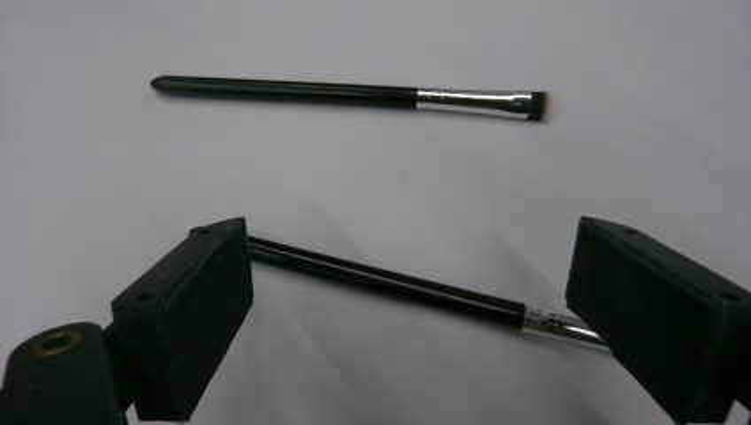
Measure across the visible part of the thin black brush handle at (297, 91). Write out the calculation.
True size ≈ 10.0 cm
Opposite edges: (151, 84), (414, 98)
Apparent size = √((414 - 151)² + (98 - 84)²) = 263 px
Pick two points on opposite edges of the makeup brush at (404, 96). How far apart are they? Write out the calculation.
True size ≈ 14.4 cm
Opposite edges: (156, 79), (543, 107)
Apparent size = √((543 - 156)² + (107 - 79)²) = 388 px
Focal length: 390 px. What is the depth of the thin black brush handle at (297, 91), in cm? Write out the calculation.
Distance = focal length · true size / apparent size = 390 · 10.0 / 263 = 14.8 cm
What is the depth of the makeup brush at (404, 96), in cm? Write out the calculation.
Distance = focal length · true size / apparent size = 390 · 14.4 / 388 = 14.5 cm
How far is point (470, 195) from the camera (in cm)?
12.8
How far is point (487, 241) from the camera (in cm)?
12.1
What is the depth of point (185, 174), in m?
0.13
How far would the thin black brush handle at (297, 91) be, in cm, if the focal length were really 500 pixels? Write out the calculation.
Distance = focal length · true size / apparent size = 500 · 10.0 / 263 = 19.0 cm
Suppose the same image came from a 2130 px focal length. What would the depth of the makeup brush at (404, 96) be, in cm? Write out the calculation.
Distance = focal length · true size / apparent size = 2130 · 14.4 / 388 = 79.1 cm
